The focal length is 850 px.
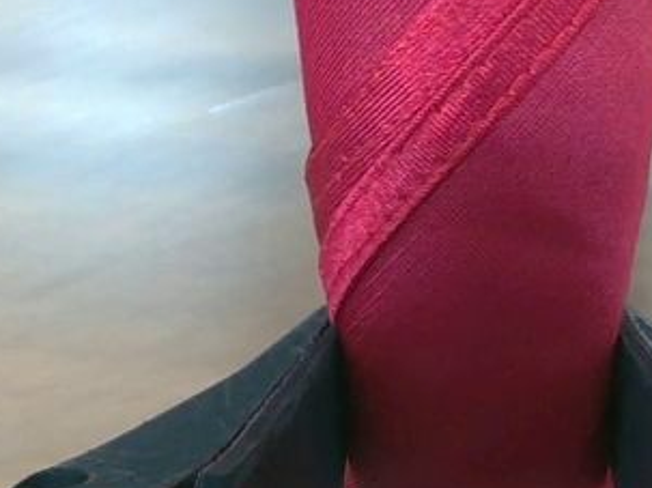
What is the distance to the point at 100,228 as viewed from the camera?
0.159m

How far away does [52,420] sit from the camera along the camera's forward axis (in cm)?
18.1

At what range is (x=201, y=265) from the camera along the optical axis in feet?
0.519

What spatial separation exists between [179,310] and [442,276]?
6.5 cm

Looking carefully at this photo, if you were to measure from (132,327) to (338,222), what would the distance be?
6.5cm

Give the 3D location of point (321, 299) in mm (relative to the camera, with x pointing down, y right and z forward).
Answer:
(10, 0, 157)

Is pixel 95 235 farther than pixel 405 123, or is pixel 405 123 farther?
pixel 95 235

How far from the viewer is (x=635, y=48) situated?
103 millimetres

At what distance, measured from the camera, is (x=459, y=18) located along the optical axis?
3.99 inches

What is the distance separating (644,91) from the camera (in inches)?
4.22

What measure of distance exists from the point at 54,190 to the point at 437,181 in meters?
0.077

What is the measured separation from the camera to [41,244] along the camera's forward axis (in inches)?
6.39

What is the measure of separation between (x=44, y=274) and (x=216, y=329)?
0.106 ft

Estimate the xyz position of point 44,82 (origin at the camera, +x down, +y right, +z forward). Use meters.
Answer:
(-0.027, -0.045, 0.148)

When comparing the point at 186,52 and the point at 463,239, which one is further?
the point at 186,52

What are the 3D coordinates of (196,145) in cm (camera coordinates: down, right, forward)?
(-1.7, -2.1, 14.8)

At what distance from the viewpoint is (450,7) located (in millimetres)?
101

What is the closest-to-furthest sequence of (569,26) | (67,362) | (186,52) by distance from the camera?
(569,26)
(186,52)
(67,362)

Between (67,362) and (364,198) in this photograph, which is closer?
(364,198)

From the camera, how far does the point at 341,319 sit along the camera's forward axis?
12.3 cm

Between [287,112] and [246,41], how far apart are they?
1.3 centimetres

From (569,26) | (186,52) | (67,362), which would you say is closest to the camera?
(569,26)

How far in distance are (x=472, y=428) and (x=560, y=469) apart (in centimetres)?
1.6
